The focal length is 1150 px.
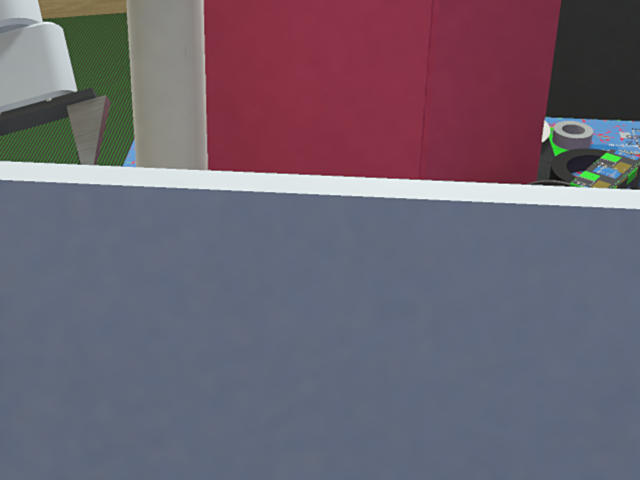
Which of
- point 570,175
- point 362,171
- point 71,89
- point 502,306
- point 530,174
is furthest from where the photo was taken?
point 570,175

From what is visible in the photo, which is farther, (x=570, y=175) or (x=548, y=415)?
(x=570, y=175)

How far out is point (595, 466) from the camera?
2.227ft

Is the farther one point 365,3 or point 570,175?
point 570,175

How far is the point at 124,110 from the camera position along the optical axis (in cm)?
373.4

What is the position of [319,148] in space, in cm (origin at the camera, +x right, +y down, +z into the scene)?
(-0.1, -9.8, 123.2)

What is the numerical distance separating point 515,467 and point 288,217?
214 mm

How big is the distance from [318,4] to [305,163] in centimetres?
18.4

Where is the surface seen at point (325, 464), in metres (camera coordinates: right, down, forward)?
(0.003, 0.134, 0.690)

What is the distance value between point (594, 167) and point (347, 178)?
60.7 centimetres

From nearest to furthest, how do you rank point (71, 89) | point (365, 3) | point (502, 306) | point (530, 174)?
1. point (502, 306)
2. point (71, 89)
3. point (365, 3)
4. point (530, 174)

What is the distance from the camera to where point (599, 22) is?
1.864 meters

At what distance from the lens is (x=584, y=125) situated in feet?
5.237

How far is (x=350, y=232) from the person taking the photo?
1.981ft

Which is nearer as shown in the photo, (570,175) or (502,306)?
(502,306)

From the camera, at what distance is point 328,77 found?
118.2 centimetres

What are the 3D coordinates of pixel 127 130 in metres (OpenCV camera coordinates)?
(-0.603, -0.343, 3.611)

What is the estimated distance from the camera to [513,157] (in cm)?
131.4

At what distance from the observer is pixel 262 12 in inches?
47.36

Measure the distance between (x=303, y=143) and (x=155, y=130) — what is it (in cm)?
25.5

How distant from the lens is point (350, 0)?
1123 mm

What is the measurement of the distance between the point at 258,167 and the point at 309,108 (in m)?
0.119

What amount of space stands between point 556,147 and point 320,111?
1.615ft
